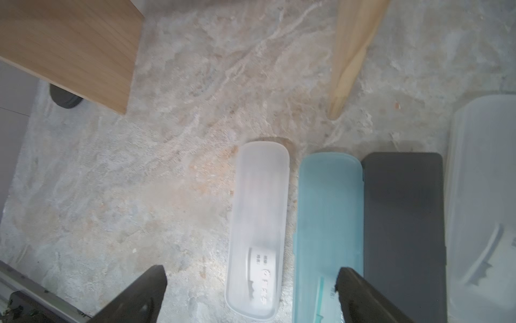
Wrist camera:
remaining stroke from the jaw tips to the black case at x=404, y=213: 9.5 cm
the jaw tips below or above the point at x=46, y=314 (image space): above
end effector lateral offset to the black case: 16.6 cm to the right
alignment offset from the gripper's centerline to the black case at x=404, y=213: 16.6 cm to the right; 3.7 cm down
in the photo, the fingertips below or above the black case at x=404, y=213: below
